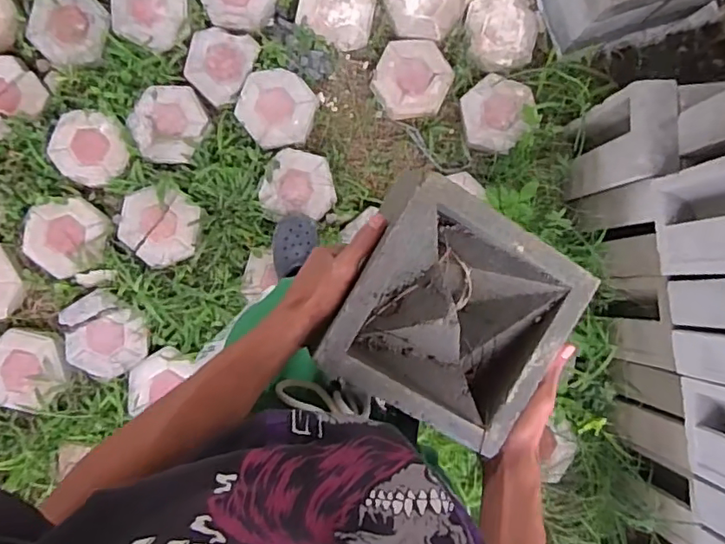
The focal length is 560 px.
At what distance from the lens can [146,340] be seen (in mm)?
1401

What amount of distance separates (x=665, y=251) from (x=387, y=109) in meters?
0.752

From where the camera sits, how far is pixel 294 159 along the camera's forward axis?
1442 mm

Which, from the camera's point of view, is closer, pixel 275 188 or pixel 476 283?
pixel 476 283

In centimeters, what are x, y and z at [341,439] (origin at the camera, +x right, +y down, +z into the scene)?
(-1.5, 12.3, 41.2)

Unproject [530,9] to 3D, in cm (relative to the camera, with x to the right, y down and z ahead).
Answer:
(44.5, -69.6, 148.4)

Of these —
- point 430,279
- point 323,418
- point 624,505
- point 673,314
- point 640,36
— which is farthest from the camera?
point 640,36

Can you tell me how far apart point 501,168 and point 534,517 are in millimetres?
1080

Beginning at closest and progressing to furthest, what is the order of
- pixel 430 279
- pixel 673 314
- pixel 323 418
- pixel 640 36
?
pixel 323 418 < pixel 430 279 < pixel 673 314 < pixel 640 36

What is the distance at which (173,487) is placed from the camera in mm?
311

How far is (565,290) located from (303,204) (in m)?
1.000

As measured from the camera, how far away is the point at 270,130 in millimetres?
1446

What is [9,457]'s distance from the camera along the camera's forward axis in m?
1.355

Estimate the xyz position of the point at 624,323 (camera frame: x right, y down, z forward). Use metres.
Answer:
(0.618, 0.121, 1.319)

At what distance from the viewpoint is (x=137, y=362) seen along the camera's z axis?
1396 mm

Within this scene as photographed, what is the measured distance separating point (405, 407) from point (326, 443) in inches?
4.51

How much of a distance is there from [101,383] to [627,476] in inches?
50.49

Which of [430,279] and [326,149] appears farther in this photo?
[326,149]

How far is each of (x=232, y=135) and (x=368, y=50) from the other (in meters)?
0.423

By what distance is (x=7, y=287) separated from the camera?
1380 millimetres

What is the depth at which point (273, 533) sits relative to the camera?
300 mm

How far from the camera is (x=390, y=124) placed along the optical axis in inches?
58.93

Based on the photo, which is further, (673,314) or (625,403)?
(625,403)
